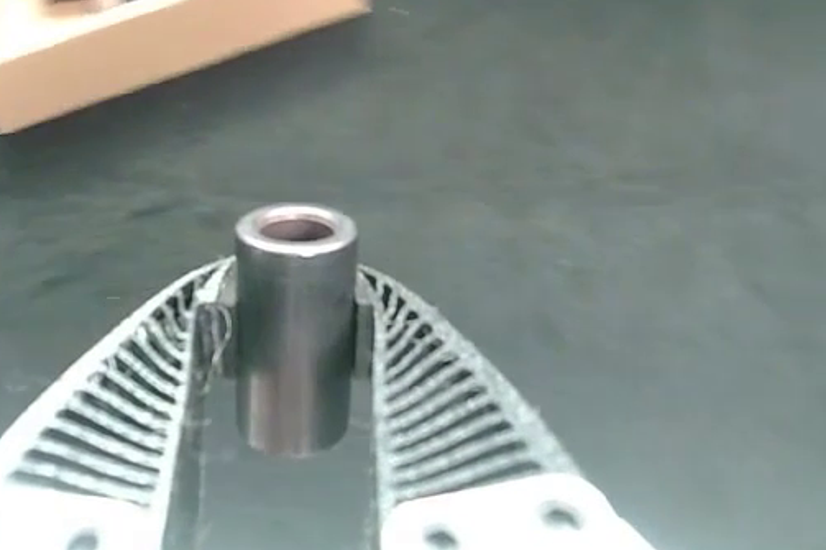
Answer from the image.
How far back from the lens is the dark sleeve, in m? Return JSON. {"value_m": 0.118}
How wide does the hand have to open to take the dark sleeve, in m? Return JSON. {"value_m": 0.020}
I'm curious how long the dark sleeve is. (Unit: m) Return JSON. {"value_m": 0.042}
